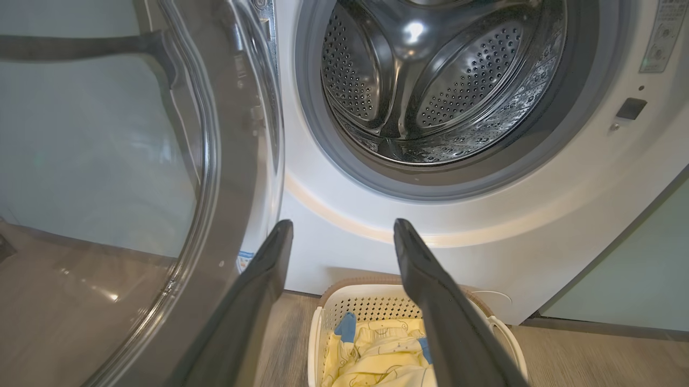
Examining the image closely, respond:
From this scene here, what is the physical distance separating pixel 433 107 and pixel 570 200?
405 millimetres

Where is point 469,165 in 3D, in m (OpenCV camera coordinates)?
(0.180, -0.031, 0.375)

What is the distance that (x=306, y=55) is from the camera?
0.884 feet

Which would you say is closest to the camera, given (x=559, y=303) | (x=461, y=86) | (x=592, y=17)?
(x=592, y=17)

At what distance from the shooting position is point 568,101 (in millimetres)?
275

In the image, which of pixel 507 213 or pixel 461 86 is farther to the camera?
pixel 461 86

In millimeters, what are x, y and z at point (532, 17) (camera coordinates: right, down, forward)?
(367, -333, 492)

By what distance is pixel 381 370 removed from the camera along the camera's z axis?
392 millimetres

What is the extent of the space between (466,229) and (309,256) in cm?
26.6

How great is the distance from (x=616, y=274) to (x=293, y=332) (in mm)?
572

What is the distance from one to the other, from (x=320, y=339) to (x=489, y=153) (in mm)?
371

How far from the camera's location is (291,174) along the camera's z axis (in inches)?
14.67

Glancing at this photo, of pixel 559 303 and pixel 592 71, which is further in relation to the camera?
pixel 559 303

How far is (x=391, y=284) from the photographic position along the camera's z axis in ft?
1.53

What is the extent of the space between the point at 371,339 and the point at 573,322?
460 mm

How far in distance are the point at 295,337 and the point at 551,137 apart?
0.54 metres

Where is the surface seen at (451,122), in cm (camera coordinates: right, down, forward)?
(27.8, -16.9, 67.9)

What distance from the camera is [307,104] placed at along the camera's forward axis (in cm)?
30.3

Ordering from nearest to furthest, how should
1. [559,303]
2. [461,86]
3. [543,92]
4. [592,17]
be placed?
[592,17] < [543,92] < [559,303] < [461,86]

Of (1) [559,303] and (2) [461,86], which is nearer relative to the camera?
(1) [559,303]

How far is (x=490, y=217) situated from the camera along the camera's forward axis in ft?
1.24

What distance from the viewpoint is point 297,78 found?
286 mm

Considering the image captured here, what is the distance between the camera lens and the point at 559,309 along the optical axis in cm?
47.4
